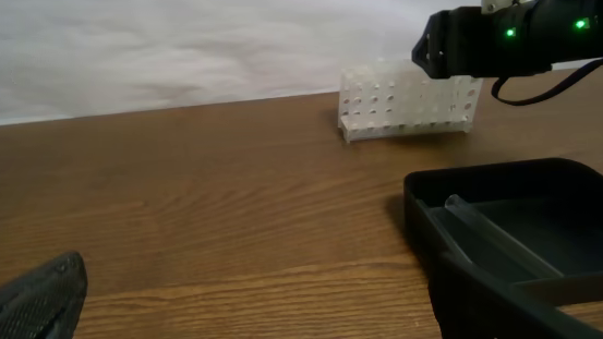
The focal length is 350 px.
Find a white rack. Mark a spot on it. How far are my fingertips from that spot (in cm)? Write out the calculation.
Where the fingertips would meet: pixel (255, 274), depth: about 9.6 cm
White rack: pixel (397, 104), depth: about 46.4 cm
Forward = object depth - fingertip depth = 46.4 - 9.6 = 36.8 cm
Right of the fingertips: about 18.8 cm
Down from the fingertips: about -8.8 cm
Distance = sqrt(forward^2 + right^2 + down^2) = sqrt(36.8^2 + 18.8^2 + (-8.8)^2) = 42.3 cm
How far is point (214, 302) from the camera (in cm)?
28.6
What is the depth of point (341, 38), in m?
0.604
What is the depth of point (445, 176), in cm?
34.6
